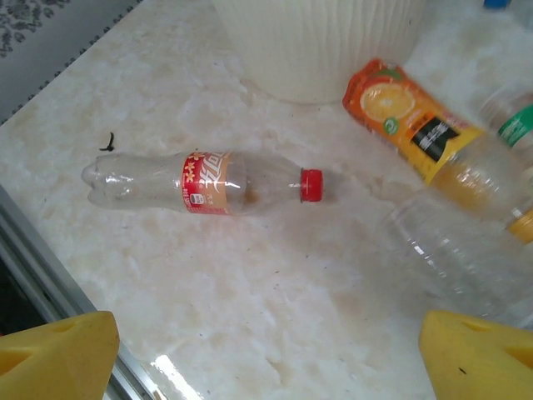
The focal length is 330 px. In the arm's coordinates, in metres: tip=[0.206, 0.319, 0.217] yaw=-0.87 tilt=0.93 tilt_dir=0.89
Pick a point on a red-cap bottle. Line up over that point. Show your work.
Red-cap bottle: pixel (204, 184)
Going straight down, the gripper lands at: (324, 350)
Offset right in the picture ≈ -0.092 m
Offset up in the picture ≈ 0.135 m
Picture right, in the arm's axes = (cos(yaw), sin(yaw)) = (cos(-0.87), sin(-0.87)) = (0.645, -0.764)
Picture up, in the arm's axes = (-sin(yaw), cos(yaw)) = (0.764, 0.645)
Move = offset right × picture right + offset up × picture up = -0.092 × (0.645, -0.764) + 0.135 × (0.764, 0.645) = (0.044, 0.157) m
New position = tip + move = (0.206, 0.319) + (0.044, 0.157) = (0.250, 0.476) m
Distance to move = √(0.044² + 0.157²) = 0.163 m
Lined up already (within 0.02 m)? 0.163 ≥ 0.02, so no
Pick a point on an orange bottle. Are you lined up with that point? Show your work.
Orange bottle: pixel (408, 117)
Going straight down, the gripper lands at: (324, 350)
Offset right in the picture ≈ 0.090 m
Offset up in the picture ≈ 0.182 m
Picture right, in the arm's axes = (cos(yaw), sin(yaw)) = (cos(-0.87), sin(-0.87)) = (0.645, -0.764)
Picture up, in the arm's axes = (-sin(yaw), cos(yaw)) = (0.764, 0.645)
Move = offset right × picture right + offset up × picture up = 0.090 × (0.645, -0.764) + 0.182 × (0.764, 0.645) = (0.197, 0.049) m
New position = tip + move = (0.206, 0.319) + (0.197, 0.049) = (0.403, 0.368) m
Distance to move = √(0.197² + 0.049²) = 0.203 m
Lined up (within 0.02 m)? 0.203 ≥ 0.02, so no
